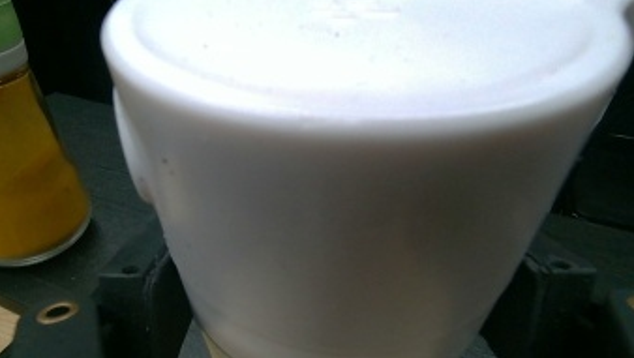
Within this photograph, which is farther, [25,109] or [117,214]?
[117,214]

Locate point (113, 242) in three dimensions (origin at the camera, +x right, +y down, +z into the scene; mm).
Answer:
(-133, 41, 254)

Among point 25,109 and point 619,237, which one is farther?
point 619,237

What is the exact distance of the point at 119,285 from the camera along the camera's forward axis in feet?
0.217

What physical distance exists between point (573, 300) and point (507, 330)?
13 millimetres

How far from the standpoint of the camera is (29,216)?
0.704 ft

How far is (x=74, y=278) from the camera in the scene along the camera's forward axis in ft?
0.743

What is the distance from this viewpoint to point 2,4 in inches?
7.16

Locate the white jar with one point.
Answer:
(361, 175)

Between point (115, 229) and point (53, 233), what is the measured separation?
41 millimetres

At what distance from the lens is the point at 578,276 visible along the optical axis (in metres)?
0.070

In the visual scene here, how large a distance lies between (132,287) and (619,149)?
132.8 centimetres

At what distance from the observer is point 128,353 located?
68 millimetres

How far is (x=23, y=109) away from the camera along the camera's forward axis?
0.201 meters

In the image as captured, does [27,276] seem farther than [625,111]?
No

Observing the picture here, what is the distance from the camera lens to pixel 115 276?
66mm

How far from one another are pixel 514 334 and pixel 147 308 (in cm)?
6.6

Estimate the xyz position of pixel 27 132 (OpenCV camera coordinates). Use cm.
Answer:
(-15.3, -2.5, 20.5)
